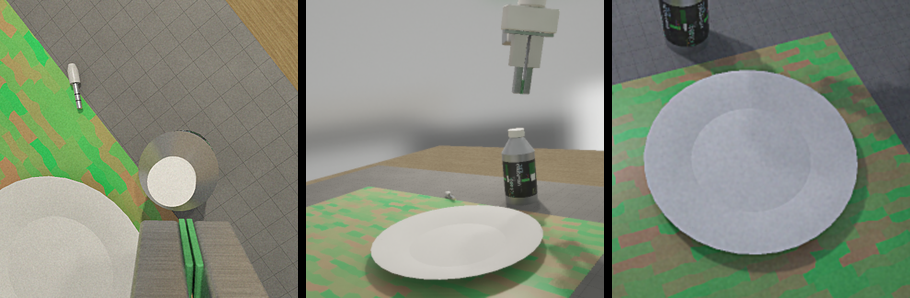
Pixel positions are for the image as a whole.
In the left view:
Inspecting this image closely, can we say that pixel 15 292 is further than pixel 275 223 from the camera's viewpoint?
Yes

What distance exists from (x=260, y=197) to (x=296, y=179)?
0.140ft

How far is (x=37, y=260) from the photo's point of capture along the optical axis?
34.2cm

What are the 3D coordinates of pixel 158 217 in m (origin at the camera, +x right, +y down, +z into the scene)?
(0.012, 0.081, 0.309)

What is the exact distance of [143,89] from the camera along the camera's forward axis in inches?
11.89

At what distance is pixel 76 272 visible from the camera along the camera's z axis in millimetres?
332

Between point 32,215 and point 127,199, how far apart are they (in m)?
0.123

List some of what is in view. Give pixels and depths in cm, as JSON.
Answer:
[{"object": "plug", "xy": [75, 83], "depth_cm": 30.8}, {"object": "bottle", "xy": [177, 172], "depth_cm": 16.0}, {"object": "plate", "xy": [49, 243], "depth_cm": 33.6}]

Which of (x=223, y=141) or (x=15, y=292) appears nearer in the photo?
(x=223, y=141)

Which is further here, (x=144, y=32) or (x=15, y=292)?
(x=15, y=292)

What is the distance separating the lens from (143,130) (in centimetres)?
30.6

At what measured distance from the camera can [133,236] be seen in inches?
11.83

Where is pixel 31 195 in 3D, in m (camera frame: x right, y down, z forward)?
(-0.142, 0.057, 0.326)

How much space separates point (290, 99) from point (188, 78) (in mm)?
111

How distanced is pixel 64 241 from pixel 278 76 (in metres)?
0.315

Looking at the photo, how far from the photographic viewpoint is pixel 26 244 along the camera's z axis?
0.343 m

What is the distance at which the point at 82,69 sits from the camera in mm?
315

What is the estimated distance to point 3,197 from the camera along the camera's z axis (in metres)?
0.330
